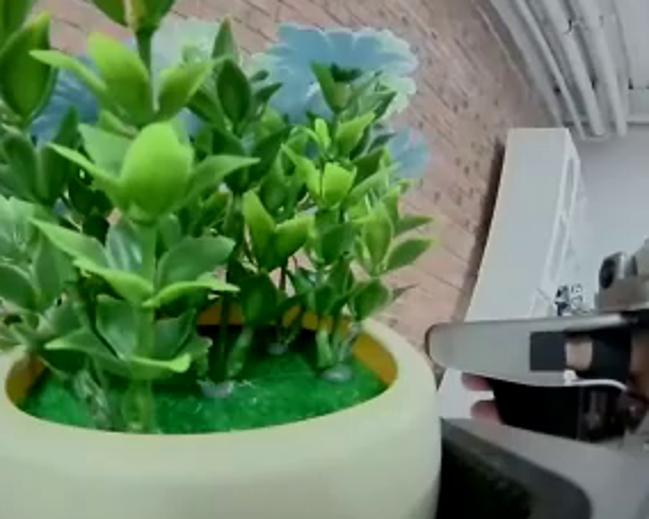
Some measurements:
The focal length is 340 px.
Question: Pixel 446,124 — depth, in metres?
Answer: 1.242 m.

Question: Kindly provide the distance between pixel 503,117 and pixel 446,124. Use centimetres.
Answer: 54.1 cm.

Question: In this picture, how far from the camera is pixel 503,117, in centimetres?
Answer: 156.8 cm.

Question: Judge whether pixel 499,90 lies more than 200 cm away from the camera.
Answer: No.

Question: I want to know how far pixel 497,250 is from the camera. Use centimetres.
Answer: 141.3 cm.

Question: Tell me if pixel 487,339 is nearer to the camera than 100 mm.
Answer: No.

